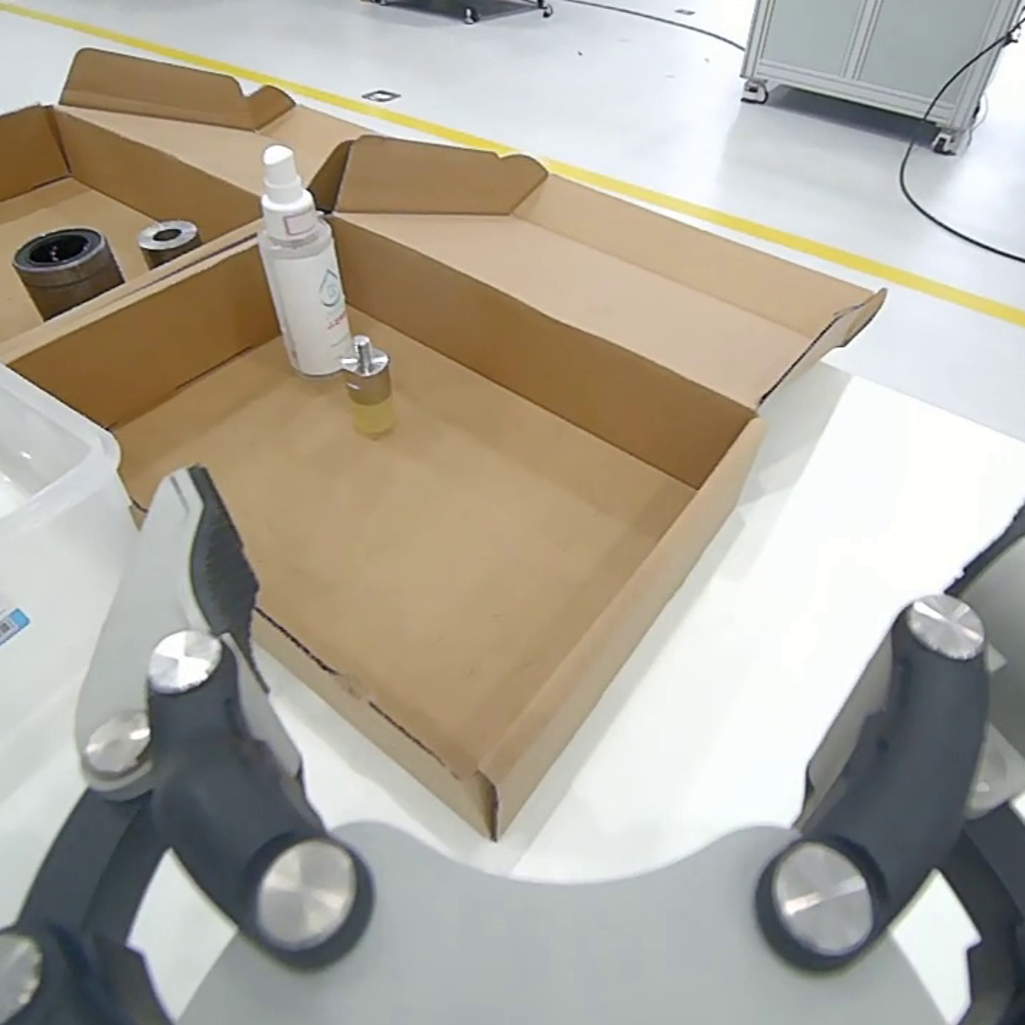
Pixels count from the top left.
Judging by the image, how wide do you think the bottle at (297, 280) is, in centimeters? ~4.0 cm
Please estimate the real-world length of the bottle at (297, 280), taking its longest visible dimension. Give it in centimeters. ~14.2 cm
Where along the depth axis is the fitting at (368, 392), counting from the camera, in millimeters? ~398 mm
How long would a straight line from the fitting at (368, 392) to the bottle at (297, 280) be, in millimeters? ~76 mm
